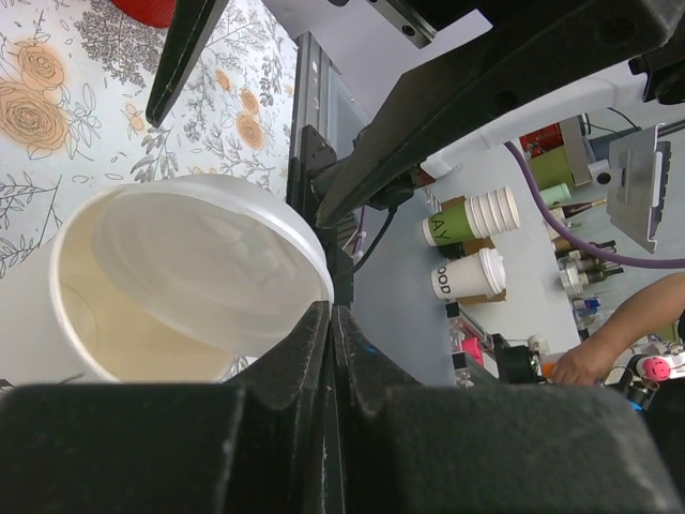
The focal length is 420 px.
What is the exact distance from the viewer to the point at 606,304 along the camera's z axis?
2284 millimetres

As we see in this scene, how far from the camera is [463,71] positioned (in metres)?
0.13

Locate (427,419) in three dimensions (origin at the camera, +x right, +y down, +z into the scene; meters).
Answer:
(0.007, 0.012, 0.032)

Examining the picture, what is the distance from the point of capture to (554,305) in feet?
7.30

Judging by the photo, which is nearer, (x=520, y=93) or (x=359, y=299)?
(x=520, y=93)

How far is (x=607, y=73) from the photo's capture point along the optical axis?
13.38 inches

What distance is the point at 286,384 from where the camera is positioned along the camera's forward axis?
0.08m

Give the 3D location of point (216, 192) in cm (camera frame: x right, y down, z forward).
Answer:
(-3.3, -1.9, 11.9)

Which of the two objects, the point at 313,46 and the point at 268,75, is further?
the point at 313,46

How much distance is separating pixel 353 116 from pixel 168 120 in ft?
1.41

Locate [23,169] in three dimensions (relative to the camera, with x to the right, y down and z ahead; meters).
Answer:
(-0.179, -0.052, 0.239)

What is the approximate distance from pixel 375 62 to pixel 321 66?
9.5cm

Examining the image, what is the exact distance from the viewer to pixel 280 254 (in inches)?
5.60

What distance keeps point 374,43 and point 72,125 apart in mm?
526

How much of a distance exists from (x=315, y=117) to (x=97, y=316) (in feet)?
1.49

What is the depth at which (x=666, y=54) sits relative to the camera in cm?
31.7

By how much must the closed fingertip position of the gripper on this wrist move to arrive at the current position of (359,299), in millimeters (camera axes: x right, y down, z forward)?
(34, 32, 400)

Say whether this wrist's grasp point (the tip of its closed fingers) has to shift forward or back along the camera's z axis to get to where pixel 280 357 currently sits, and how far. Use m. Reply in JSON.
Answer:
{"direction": "back", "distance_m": 0.056}

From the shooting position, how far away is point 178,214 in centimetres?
13.9

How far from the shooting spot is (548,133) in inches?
111.65

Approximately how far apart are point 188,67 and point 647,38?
12.6 cm

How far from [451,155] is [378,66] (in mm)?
356

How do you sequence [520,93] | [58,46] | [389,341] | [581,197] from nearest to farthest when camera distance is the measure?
[520,93]
[58,46]
[389,341]
[581,197]

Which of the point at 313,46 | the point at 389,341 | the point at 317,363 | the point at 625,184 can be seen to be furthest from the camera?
the point at 625,184

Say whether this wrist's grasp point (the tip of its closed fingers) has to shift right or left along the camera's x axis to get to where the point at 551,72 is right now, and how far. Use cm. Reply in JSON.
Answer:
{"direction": "right", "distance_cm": 6.3}

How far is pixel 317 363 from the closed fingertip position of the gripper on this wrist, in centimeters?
5.8

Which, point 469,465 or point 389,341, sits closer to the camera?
point 469,465
